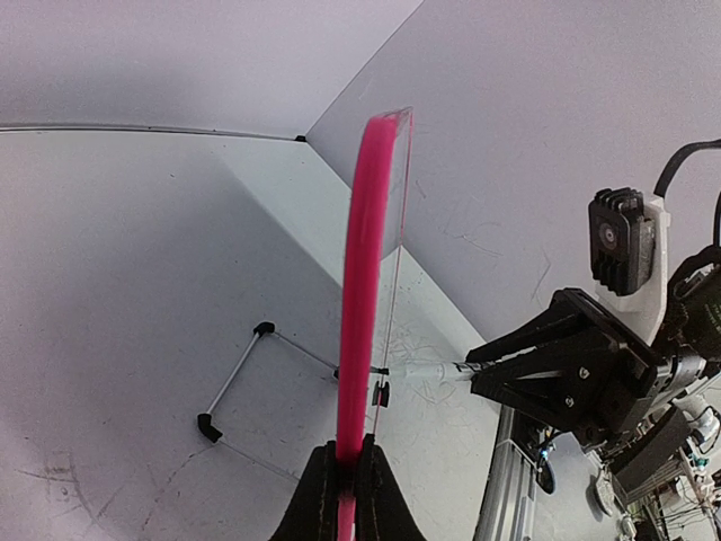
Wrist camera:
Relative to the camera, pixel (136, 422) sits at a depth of 24.6 cm.
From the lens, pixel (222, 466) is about 26.9 cm away.
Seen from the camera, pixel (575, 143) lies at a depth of 68.4 cm.
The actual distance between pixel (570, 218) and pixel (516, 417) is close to 42.1 cm.
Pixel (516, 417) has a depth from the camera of 63.0 cm.
